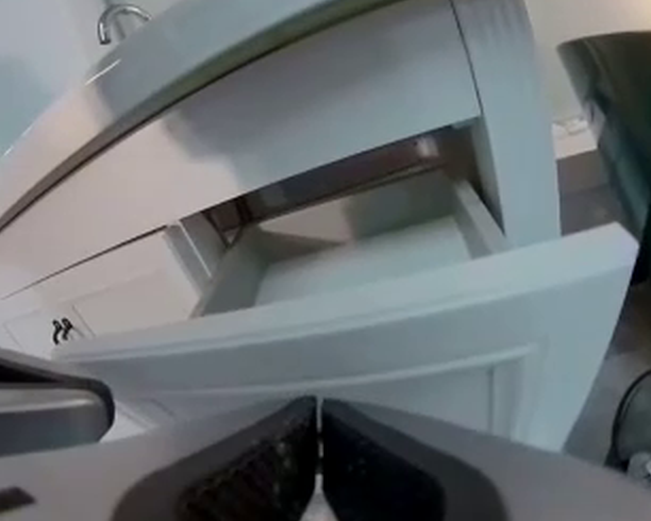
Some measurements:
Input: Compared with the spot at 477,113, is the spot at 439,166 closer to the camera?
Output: no
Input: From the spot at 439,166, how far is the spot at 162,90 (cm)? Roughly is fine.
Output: approx. 27 centimetres
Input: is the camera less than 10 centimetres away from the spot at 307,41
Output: no
